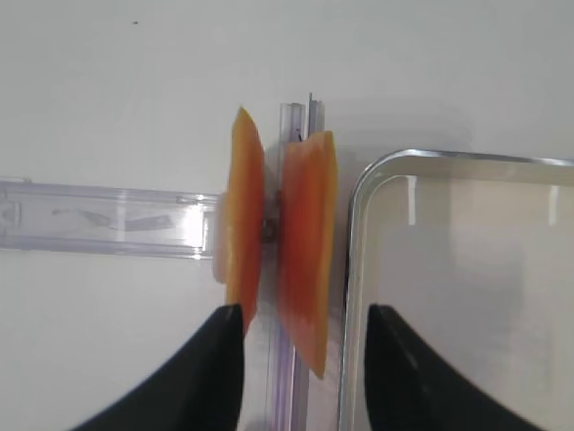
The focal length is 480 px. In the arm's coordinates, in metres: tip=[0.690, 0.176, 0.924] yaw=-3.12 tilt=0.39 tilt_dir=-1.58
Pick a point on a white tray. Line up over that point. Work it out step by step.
White tray: pixel (353, 255)
Where the gripper would land: (302, 295)
Error right in the picture ≈ 0.028 m
Error up in the picture ≈ 0.008 m
Picture right, in the arm's axes = (cos(yaw), sin(yaw)) = (cos(-3.12), sin(-3.12)) = (-1.000, -0.022)
Picture up, in the arm's axes = (-sin(yaw), cos(yaw)) = (0.022, -1.000)
Move = error right × picture right + error up × picture up = 0.028 × (-1.000, -0.022) + 0.008 × (0.022, -1.000) = (-0.028, -0.009) m
Goal = tip + move = (0.690, 0.176) + (-0.028, -0.009) = (0.662, 0.167) m
Distance to move = √((-0.028)² + (-0.009)²) = 0.029 m
Lined up to begin with (within 0.02 m)? 0.029 ≥ 0.02, so no
